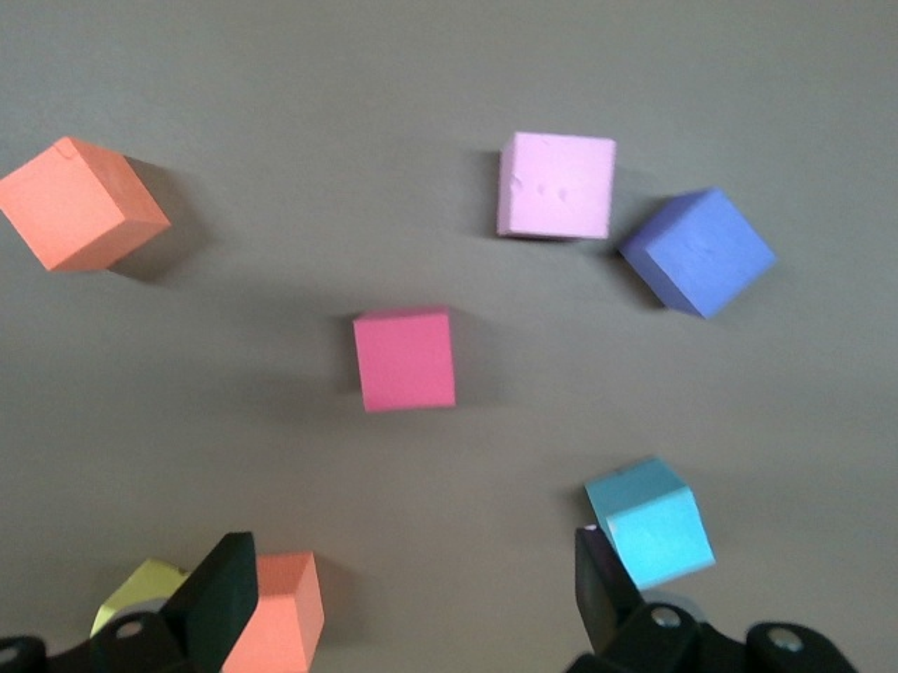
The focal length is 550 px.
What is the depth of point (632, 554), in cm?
36.9
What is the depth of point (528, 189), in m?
0.333
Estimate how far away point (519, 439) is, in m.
0.416
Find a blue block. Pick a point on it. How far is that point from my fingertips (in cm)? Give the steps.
Where the fingertips would meet: at (416, 536), depth ≈ 16.4 cm
Blue block: at (646, 522), depth ≈ 36.5 cm
Ahead = object depth − fingertip depth = 36.5 − 16.4 = 20.1 cm
Right of the fingertips ≈ 14.2 cm
Down from the fingertips ≈ 6.5 cm
Distance = √(ahead² + right² + down²) = √(20.1² + 14.2² + 6.5²) = 25.5 cm
